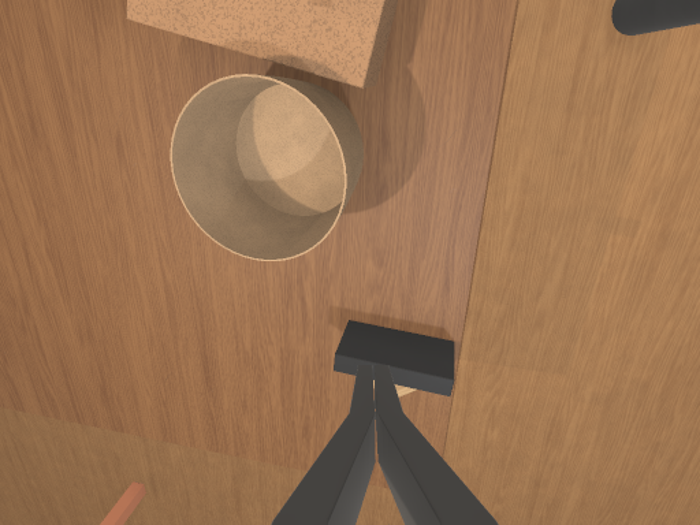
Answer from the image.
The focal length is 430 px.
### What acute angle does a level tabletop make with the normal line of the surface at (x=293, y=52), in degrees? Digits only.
90

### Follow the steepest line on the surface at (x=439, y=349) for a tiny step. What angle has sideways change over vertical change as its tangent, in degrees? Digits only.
0

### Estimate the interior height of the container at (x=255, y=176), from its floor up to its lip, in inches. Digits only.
4

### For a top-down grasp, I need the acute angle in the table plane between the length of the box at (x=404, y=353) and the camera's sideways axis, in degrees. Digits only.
6

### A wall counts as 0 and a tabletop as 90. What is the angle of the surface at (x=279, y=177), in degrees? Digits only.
90

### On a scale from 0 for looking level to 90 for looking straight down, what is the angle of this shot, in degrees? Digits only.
63

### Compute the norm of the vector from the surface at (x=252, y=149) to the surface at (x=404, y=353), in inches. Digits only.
10

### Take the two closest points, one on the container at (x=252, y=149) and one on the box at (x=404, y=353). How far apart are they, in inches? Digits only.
5

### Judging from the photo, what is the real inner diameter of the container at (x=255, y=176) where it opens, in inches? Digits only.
5

